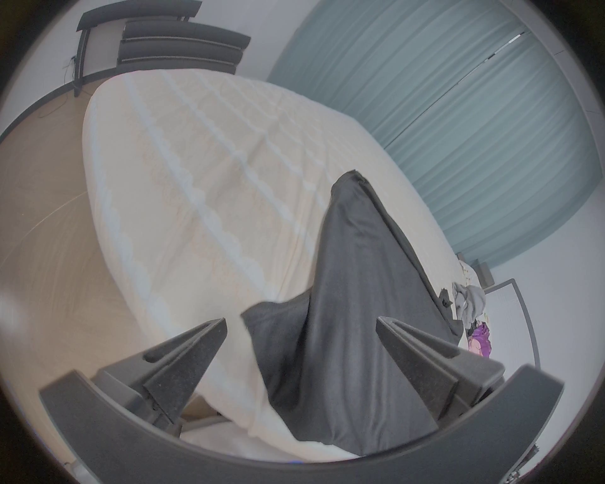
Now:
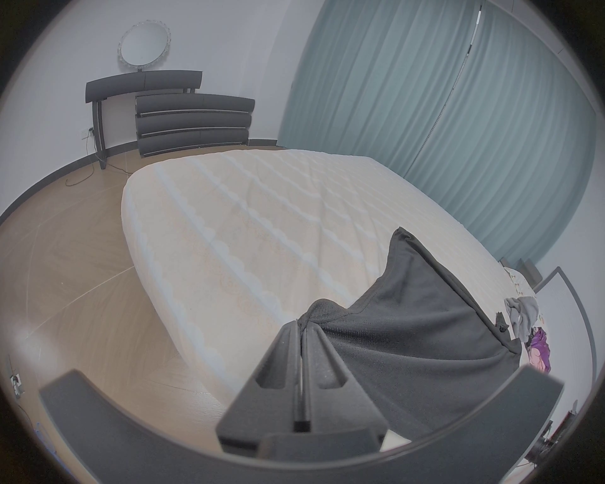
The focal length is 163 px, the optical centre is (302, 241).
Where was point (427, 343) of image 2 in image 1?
[353, 270]
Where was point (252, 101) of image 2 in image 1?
[248, 38]
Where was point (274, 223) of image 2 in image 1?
[217, 124]
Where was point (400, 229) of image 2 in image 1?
[355, 171]
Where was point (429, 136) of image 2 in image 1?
[420, 117]
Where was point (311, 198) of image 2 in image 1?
[268, 118]
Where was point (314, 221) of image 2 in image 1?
[261, 133]
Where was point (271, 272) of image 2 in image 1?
[194, 156]
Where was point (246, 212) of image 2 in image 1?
[192, 112]
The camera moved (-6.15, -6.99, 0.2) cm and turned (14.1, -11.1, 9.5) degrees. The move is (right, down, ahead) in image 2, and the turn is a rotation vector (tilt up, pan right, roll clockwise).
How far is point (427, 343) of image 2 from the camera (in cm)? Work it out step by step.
Match in image 1: (353, 270)
Lens distortion: too large to triangulate
Depth by eye: about 16.0 cm
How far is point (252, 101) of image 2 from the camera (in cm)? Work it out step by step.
Match in image 1: (248, 38)
Lens distortion: too large to triangulate
Depth by eye: about 139.1 cm
